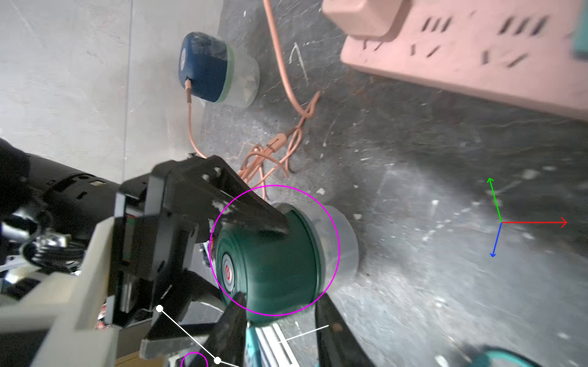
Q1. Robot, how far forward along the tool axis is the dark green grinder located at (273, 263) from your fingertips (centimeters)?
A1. 3.8 cm

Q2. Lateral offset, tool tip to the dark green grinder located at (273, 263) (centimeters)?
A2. left 0.8 cm

